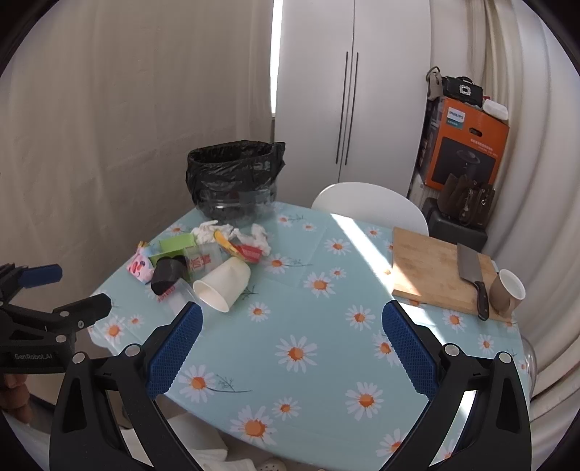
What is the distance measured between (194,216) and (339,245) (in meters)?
0.417

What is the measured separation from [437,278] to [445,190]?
75.1 centimetres

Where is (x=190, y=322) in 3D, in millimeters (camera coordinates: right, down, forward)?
(-47, 39, 95)

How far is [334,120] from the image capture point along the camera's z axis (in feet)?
4.170

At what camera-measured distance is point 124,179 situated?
21.84 inches

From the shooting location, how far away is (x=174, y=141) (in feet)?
2.335

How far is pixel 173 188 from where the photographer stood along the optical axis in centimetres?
78.6

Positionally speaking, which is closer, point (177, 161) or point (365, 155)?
point (177, 161)

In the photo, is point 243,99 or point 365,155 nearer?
point 243,99

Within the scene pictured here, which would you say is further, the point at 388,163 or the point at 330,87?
the point at 388,163

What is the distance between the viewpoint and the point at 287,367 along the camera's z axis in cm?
29.3

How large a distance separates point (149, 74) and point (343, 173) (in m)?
1.295

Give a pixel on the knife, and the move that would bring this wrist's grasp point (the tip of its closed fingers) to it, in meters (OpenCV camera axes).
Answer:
[471, 275], offset (0.450, 0.050, 0.283)

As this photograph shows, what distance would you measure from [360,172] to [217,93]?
102.2cm

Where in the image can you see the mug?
(507, 292)

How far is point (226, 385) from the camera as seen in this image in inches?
10.26

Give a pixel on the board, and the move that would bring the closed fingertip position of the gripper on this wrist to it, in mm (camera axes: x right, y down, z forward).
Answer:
(431, 268), offset (334, 28, 319)

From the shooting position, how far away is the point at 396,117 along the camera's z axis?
1109 mm

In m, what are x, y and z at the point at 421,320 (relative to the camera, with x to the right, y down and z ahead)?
(0.252, 0.152, 0.355)

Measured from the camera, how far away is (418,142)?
3.731 feet
